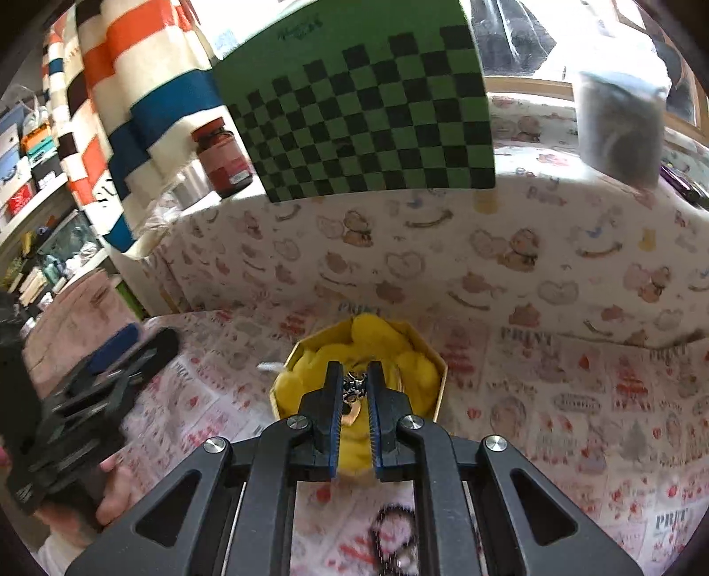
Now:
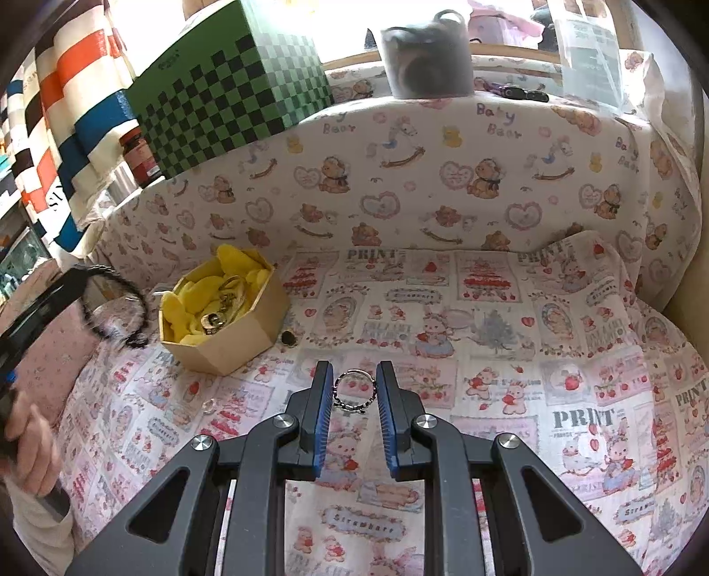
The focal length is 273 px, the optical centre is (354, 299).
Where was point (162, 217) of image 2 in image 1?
[250, 239]
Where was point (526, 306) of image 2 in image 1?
[656, 417]
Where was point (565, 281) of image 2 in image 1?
[680, 384]
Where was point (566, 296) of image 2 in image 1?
[679, 402]
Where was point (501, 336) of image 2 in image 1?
[638, 449]
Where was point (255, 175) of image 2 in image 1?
[414, 223]
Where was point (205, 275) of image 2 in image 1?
[328, 342]
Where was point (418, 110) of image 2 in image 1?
[631, 203]
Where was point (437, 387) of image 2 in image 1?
[590, 501]
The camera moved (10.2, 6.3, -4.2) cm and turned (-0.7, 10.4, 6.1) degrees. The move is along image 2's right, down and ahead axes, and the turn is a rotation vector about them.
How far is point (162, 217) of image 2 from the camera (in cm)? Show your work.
In image 1: (250, 239)
Lens distortion: too large to triangulate
Estimated depth ≈ 31.5 cm
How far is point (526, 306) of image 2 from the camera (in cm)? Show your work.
In image 1: (656, 417)
Lens distortion: too large to triangulate
Estimated depth ≈ 18.2 cm
